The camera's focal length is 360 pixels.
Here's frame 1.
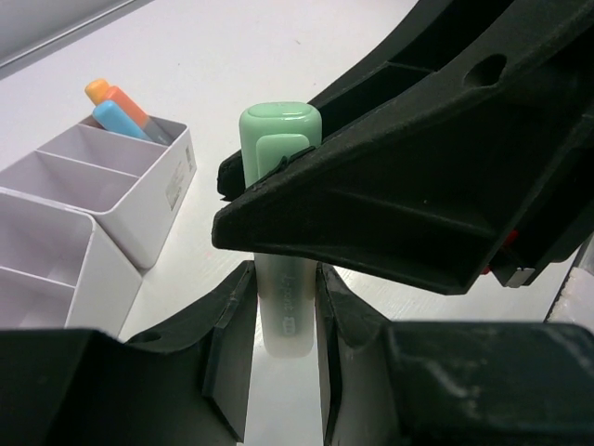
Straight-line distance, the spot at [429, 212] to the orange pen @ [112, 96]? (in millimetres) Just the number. 342
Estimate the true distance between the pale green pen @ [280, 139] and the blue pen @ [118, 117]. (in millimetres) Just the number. 297
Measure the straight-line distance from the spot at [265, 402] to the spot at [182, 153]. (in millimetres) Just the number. 259
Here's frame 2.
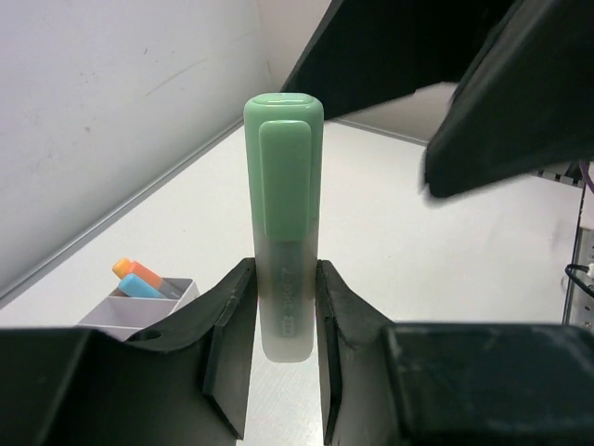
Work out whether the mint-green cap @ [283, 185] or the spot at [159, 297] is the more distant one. spot at [159, 297]
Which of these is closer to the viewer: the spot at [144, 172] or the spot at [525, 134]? spot at [525, 134]
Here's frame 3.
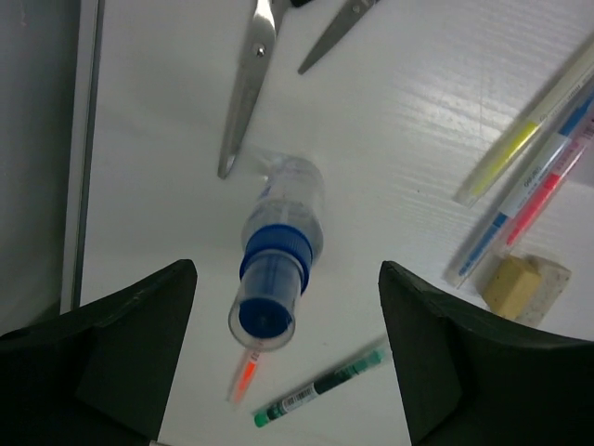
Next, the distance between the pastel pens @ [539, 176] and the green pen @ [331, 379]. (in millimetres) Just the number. 183
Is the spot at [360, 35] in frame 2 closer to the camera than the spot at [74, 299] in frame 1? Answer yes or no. yes
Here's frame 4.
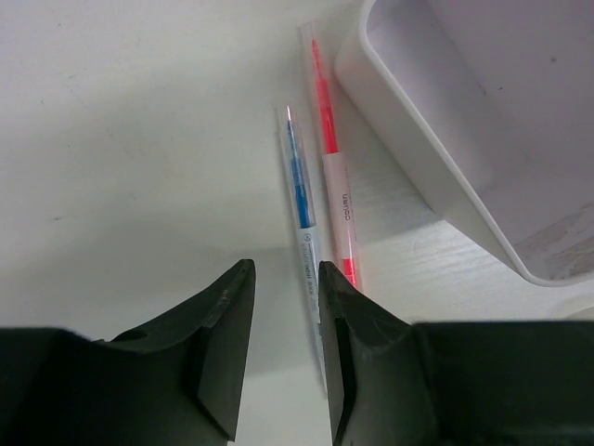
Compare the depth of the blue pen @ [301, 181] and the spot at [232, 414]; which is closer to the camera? spot at [232, 414]
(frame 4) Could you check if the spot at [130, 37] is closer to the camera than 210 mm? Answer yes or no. yes
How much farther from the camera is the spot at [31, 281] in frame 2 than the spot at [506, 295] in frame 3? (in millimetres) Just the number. 373
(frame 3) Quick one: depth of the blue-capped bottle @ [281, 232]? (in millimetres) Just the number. 117
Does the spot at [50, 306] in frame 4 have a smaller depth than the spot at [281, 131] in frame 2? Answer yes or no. no
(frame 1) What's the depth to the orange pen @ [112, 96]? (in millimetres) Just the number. 340
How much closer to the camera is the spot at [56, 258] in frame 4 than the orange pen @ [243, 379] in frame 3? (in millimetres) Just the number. 96
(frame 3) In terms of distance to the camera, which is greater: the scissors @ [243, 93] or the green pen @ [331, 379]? green pen
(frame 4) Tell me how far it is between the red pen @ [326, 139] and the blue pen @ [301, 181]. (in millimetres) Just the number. 21
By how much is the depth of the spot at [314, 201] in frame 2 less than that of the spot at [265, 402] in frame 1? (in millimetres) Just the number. 221
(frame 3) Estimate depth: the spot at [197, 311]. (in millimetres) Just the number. 250
